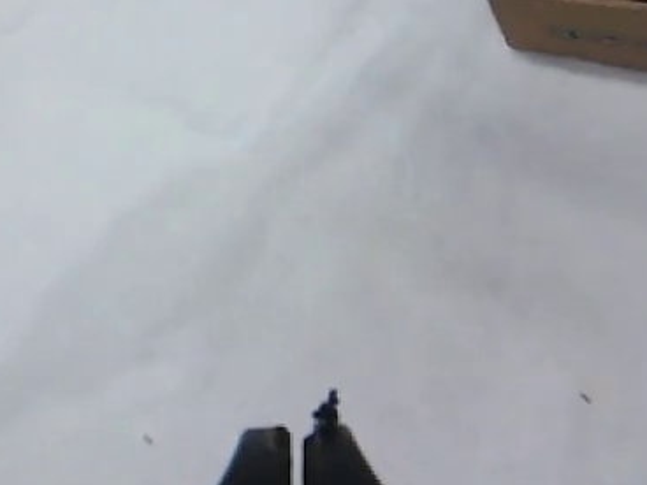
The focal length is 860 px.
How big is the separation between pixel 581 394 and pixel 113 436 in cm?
26.3

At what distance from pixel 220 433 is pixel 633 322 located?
21.9 centimetres

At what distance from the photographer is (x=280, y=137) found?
55.2 centimetres

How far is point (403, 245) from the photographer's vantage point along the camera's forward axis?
476 millimetres

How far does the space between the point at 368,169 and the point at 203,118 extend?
0.470ft

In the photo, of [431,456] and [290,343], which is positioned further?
[290,343]

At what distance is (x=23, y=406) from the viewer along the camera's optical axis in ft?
1.774

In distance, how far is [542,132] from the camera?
1.550ft

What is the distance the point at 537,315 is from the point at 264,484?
13.64 inches

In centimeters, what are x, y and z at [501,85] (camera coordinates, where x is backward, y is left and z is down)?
(-49.7, -10.2, -9.0)

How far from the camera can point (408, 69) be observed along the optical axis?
0.533m

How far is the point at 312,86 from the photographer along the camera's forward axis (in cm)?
56.2

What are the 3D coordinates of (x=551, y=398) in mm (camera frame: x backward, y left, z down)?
(-406, -105, 72)

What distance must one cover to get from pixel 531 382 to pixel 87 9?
497 mm

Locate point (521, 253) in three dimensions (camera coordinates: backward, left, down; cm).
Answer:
(-44.5, -10.1, 0.6)

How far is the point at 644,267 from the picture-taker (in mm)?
416

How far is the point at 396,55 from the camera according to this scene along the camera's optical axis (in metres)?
0.542

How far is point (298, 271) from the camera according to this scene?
0.498m

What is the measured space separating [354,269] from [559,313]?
0.115 meters

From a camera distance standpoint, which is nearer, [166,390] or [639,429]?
[639,429]

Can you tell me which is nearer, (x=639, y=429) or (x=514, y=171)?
(x=639, y=429)
